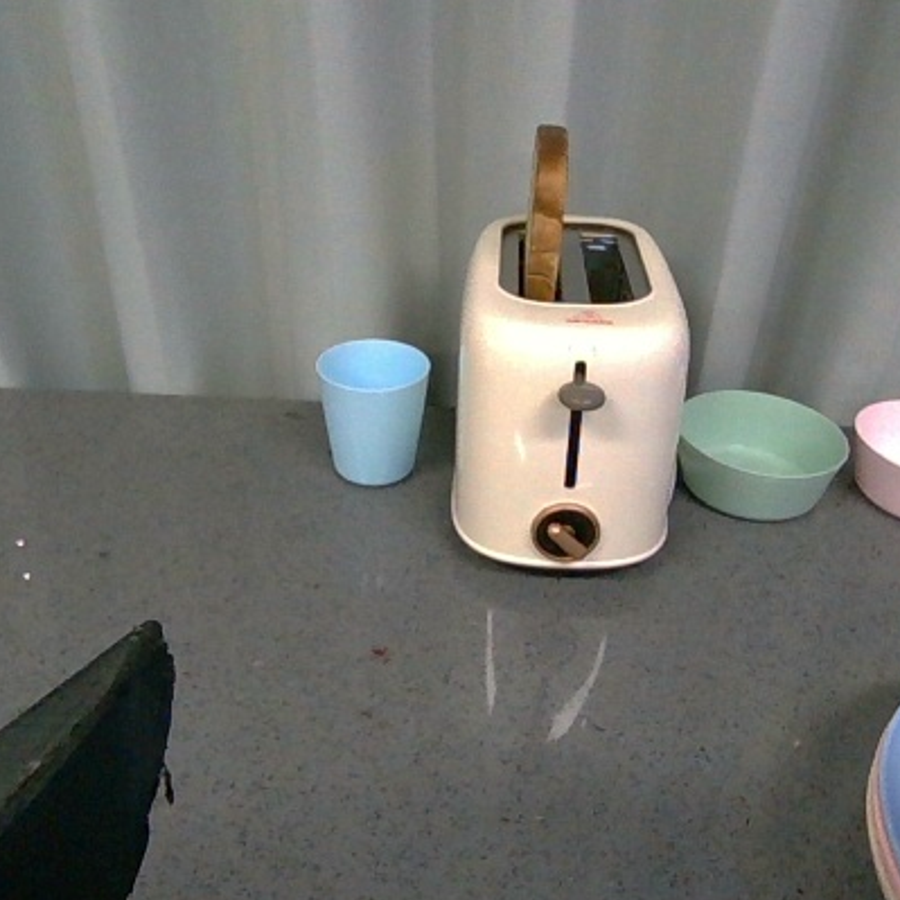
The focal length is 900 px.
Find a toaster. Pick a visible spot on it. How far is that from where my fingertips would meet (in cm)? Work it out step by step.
Where the fingertips would meet: pixel (538, 656), depth ≈ 10.2 cm
Toaster: pixel (574, 380), depth ≈ 47.8 cm
Ahead = object depth - fingertip depth = 47.8 - 10.2 = 37.6 cm
Right of the fingertips ≈ 5.2 cm
Down from the fingertips ≈ -6.7 cm
Straight-line distance = √(ahead² + right² + down²) = √(37.6² + 5.2² + (-6.7)²) = 38.5 cm
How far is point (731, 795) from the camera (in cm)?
42.5
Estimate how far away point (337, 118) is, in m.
0.62
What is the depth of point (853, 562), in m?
0.58
